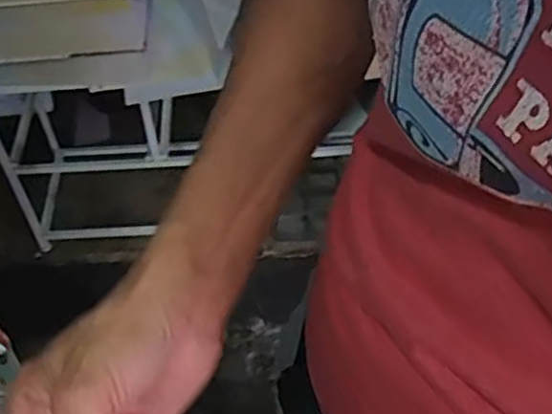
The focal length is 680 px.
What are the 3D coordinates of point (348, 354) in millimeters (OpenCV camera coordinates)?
(35, 71, 348)

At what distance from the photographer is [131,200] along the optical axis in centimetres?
194.9

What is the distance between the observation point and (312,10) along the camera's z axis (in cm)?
40.6

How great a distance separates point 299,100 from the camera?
39.5 cm

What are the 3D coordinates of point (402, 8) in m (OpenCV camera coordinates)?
(0.046, -0.074, 0.249)

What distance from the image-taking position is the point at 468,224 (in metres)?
0.288

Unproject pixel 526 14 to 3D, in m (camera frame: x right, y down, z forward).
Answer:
(0.074, -0.057, 0.202)

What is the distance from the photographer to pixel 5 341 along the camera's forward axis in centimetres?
63.1

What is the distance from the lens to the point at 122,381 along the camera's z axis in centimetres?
30.8

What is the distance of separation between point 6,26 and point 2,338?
711mm

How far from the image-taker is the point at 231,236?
14.21 inches

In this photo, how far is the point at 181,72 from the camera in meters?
1.245

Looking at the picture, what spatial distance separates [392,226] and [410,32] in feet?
0.340

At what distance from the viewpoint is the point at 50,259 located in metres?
1.692
